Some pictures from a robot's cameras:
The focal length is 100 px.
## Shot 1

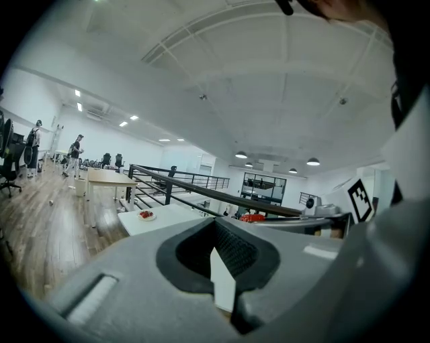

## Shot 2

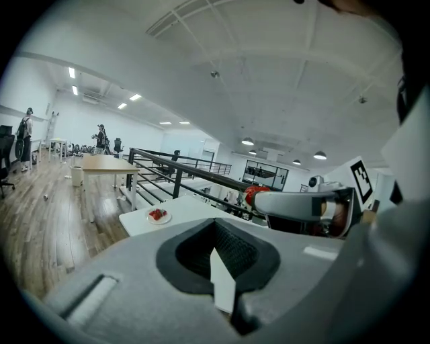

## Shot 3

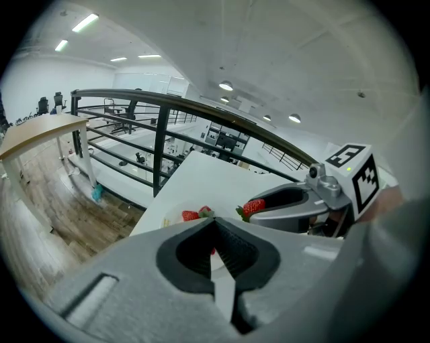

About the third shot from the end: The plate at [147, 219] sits 2.1 ft from the camera.
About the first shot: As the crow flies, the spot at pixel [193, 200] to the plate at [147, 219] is 12.3 ft.
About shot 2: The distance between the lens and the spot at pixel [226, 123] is 17.2 ft.
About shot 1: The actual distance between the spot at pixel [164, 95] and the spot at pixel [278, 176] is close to 27.5 ft.
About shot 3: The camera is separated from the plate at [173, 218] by 0.6 ft.
